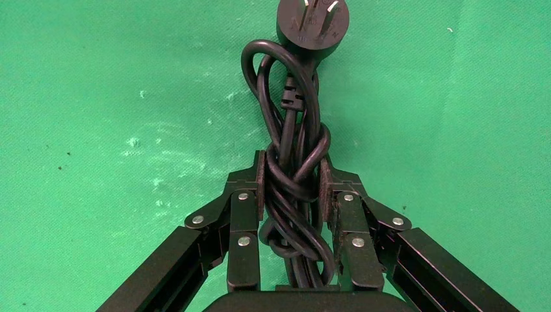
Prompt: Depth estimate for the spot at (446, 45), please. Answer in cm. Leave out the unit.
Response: 17.6

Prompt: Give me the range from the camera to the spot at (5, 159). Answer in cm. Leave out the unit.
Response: 17.6

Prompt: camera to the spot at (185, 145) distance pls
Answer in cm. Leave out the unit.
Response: 18.0

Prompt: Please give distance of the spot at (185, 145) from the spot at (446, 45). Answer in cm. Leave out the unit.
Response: 17.6

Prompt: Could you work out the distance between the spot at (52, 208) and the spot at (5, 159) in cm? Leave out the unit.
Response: 4.0

